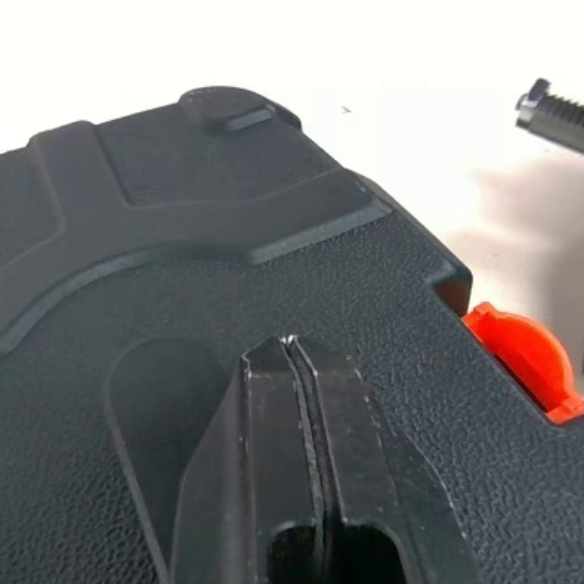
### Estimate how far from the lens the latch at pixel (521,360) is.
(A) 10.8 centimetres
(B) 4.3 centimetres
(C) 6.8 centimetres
(A) 10.8 centimetres

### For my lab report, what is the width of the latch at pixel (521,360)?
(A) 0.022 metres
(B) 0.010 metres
(B) 0.010 metres

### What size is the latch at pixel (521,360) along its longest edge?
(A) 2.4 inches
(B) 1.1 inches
(B) 1.1 inches

